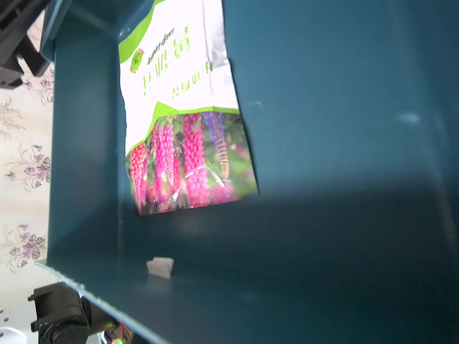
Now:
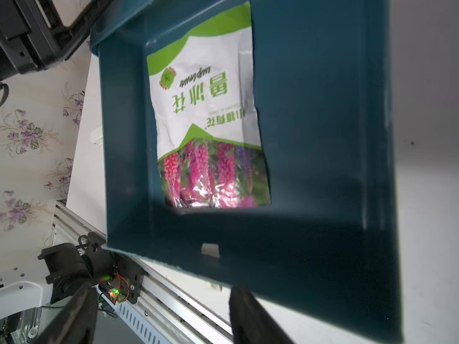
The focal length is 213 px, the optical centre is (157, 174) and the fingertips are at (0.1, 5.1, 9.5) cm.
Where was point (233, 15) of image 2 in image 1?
out of view
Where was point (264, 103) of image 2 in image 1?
[239, 51]
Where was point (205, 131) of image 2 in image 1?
[169, 105]
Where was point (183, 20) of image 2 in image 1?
out of view
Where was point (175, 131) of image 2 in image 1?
[142, 117]
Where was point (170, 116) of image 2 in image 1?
[138, 101]
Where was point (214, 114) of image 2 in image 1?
[178, 81]
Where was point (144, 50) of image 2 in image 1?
[117, 43]
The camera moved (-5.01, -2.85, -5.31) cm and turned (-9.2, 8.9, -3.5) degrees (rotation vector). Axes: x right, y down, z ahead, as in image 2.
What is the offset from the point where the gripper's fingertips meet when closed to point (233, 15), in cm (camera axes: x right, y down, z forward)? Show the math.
Match in image 1: out of view, so can't triangulate
Estimated depth ≈ 16.6 cm
Right of the camera ≈ 5.9 cm
Down from the camera ≈ -11.6 cm
From the fingertips = (right, down, depth) − fingertips = (5.9, -11.6, 16.6) − (0.1, 5.1, 9.5) = (5.8, -16.7, 7.1) cm
If I closed now, would that point be between the fingertips? no
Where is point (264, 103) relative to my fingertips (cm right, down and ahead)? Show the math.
Match in image 1: (239, 51)
Lens distortion: small
Corrected for the turn = (239, 51) rotated by (9.2, -8.9, 3.5) degrees = (218, 13)
Shift in y = 13 − 103 = -90 px
Pixels from centre = 13 − 174 = -161 px
Depth = (focal length × move down − pixels from centre × move ahead) ÷ shift = (213 × (-2.85) − (-161) × (-5.31)) ÷ (-90) = (-607.05 − 854.91) ÷ (-90) = -1461.96 ÷ (-90) = 16.2 cm
Right of the camera ≈ 8.1 cm
Down from the camera ≈ -5.1 cm
From the fingertips = (right, down, depth) − fingertips = (8.1, -5.1, 16.2) − (0.1, 5.1, 9.5) = (8.0, -10.2, 6.7) cm
If I closed now, would that point be between the fingertips? no
